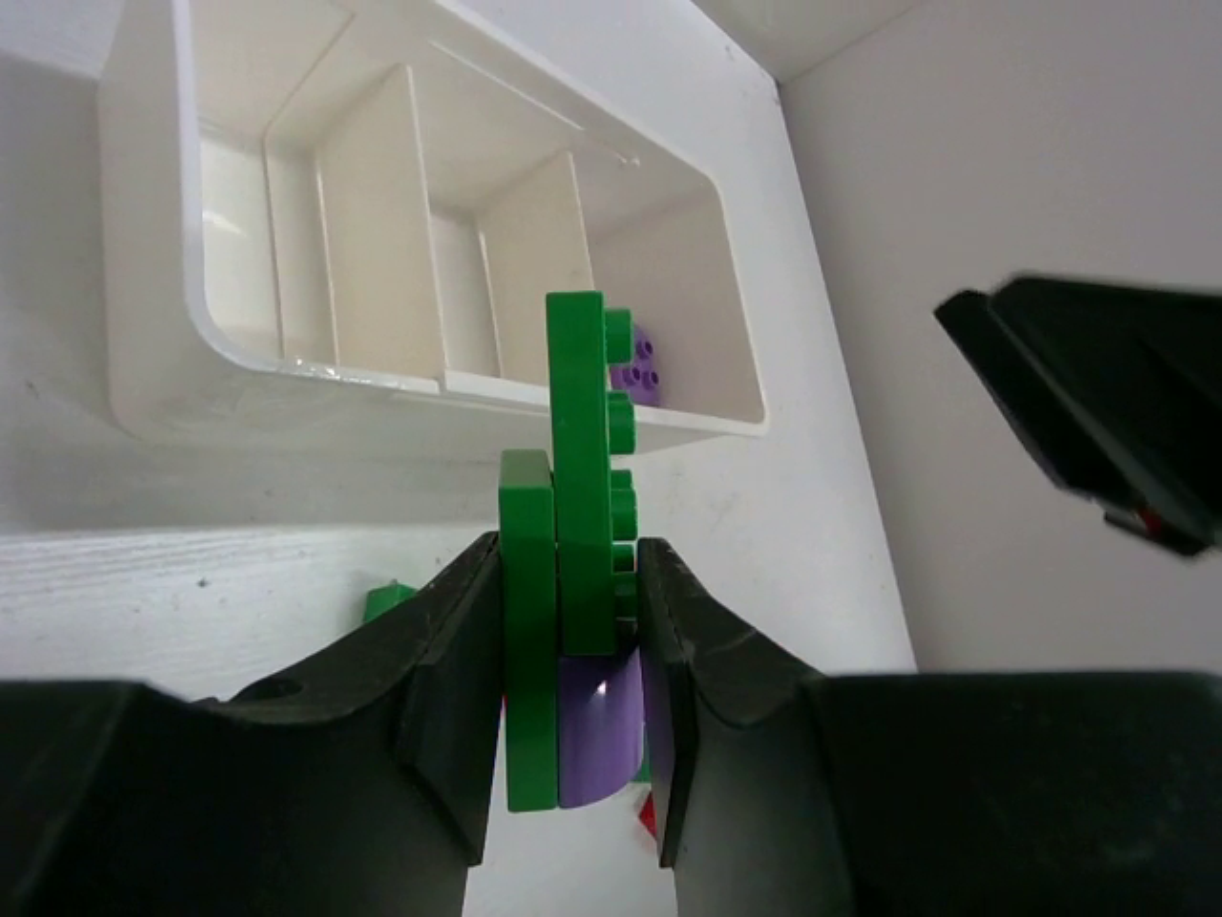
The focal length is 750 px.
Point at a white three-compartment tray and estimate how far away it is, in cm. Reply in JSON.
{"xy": [354, 190], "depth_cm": 28.0}
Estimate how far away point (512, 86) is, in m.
0.286
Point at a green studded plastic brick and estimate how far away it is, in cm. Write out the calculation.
Position in the image: (587, 335)
Endpoints: (587, 293), (600, 654)
Apparent size = √((600 − 587)² + (654 − 293)²) = 361 px
Real size ≈ 6.2 cm
Distance = focal length × real size / apparent size = 750 × 6.2 / 361 = 12.9 cm
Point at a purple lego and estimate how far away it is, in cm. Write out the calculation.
Position in the image: (600, 698)
Endpoints: (600, 658), (600, 799)
Apparent size = 799 − 658 = 141 px
Real size ≈ 2.7 cm
Distance = focal length × real size / apparent size = 750 × 2.7 / 141 = 14.4 cm
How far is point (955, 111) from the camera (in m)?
0.740
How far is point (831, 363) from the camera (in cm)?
73.1
